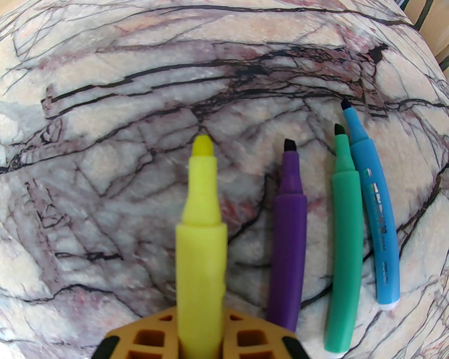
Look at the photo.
What lateral offset do the fingertips have to make up to be aligned with the purple pen at (288, 228)?
A: right: 3 centimeters B: left: 3 centimeters
A

Give the end-effector-frame move to the green pen at (344, 245), all three parts.
A: left: 6 centimeters, up: 2 centimeters, forward: 1 centimeter B: right: 6 centimeters, up: 2 centimeters, forward: 1 centimeter
B

Which is the closer one to the gripper tips, the blue pen at (373, 217) or the yellow pen at (201, 245)?
A: the blue pen B: the yellow pen
B

Is moving up or moving down in the wrist cam view what aims the gripper at the purple pen at (288, 228)?
A: down B: up
B

